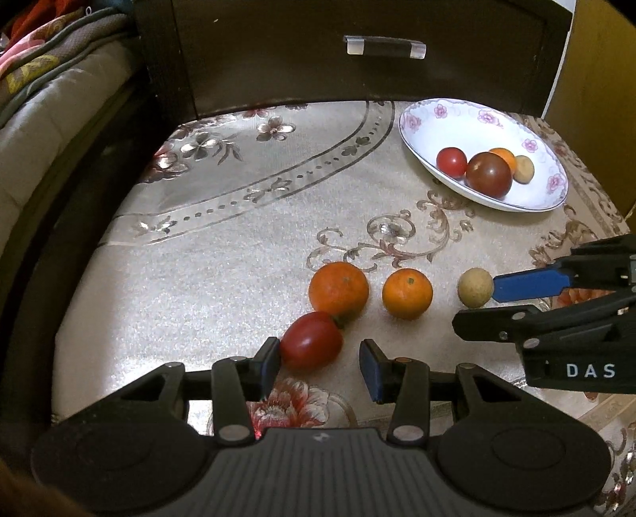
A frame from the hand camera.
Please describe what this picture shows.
The picture shows black gripper jaws near several small round fruits or vegetables in red, orange and tan on a patterned pale cloth, with a shallow white dish holding similar items behind them.
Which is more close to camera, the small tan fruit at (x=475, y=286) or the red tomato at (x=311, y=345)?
The red tomato is nearer the lens.
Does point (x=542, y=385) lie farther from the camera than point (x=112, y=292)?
No.
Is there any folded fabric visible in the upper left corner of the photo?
Yes, a stack of folded fabric is visible in the upper left corner.
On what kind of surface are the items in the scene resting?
The items are resting on a pale, shiny covering decorated with floral and scrolling patterns.
